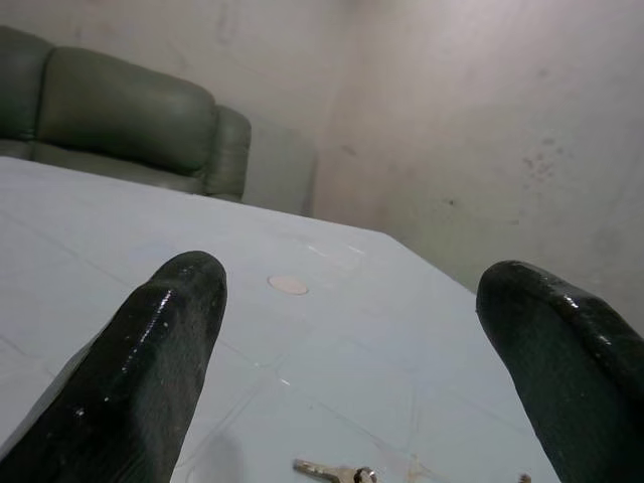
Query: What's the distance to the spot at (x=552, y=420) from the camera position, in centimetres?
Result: About 7.5 cm.
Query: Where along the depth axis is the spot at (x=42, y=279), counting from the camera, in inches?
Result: About 13.0 in.
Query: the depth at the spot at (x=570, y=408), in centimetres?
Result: About 7.0 cm.
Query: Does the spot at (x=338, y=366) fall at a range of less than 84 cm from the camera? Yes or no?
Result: Yes.
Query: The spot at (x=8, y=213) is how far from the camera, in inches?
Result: About 17.3 in.
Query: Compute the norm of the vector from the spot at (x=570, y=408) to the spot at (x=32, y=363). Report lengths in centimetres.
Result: About 27.6 cm.
